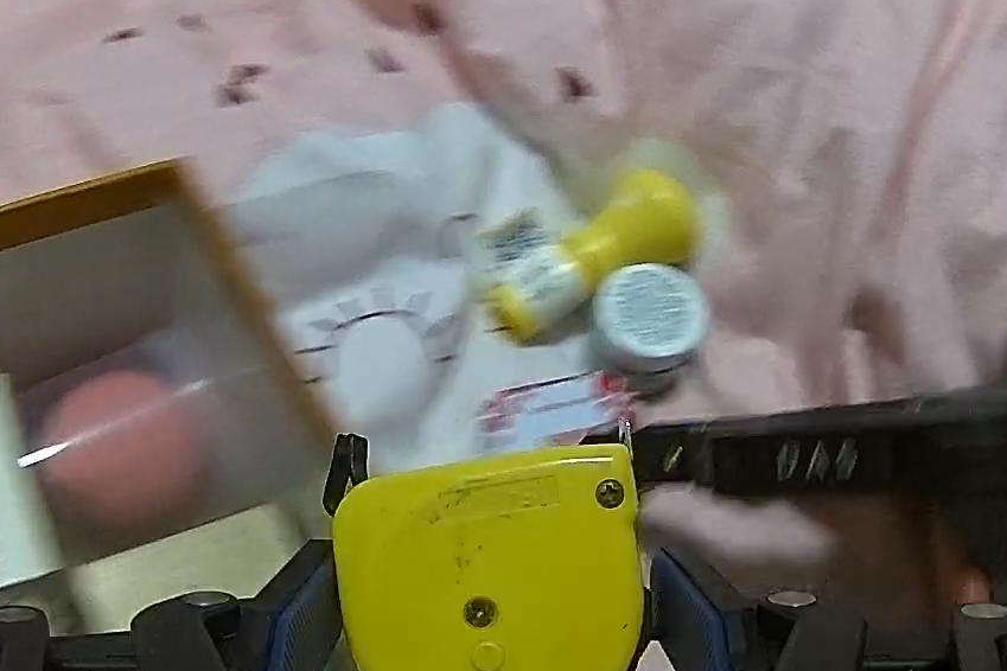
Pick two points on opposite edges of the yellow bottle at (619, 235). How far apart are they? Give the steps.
Physical size ≈ 8.4 cm
Opposite edges: (489, 302), (692, 198)
Size in the image = √((692 − 489)² + (302 − 198)²) = 228 px
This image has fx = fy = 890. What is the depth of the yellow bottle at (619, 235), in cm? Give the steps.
Depth = focal length × physical size / size in the image = 890 × 8.4 / 228 = 32.8 cm
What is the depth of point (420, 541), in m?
0.127
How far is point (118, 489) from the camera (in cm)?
22.7
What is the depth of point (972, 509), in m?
0.196
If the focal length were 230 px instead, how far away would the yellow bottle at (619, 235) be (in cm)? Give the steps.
Depth = focal length × physical size / size in the image = 230 × 8.4 / 228 = 8.5 cm
